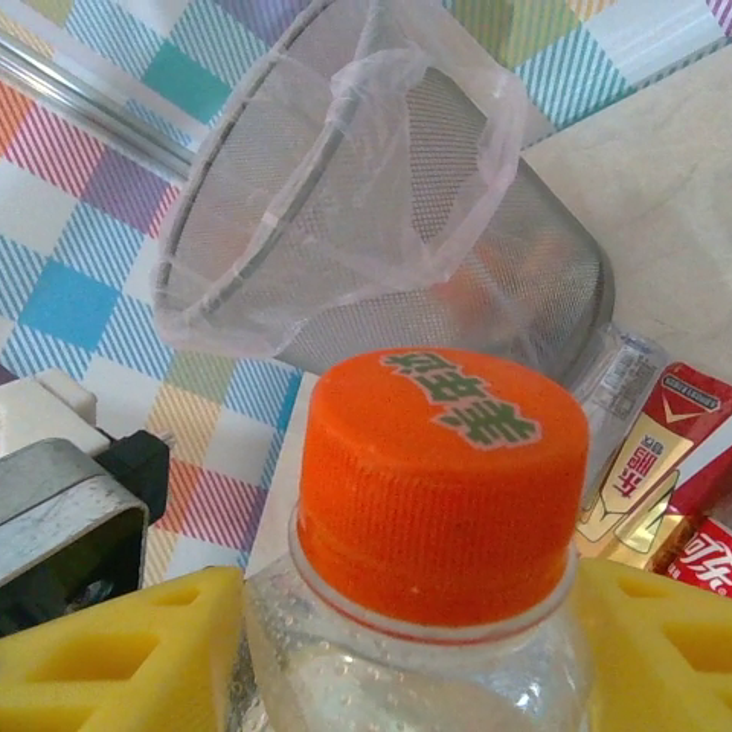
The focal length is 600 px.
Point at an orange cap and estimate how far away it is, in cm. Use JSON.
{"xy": [446, 456], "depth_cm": 5.4}
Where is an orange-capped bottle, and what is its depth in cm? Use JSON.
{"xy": [412, 613], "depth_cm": 5.8}
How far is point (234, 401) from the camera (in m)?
0.831
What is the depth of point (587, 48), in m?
0.551
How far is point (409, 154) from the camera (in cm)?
31.7
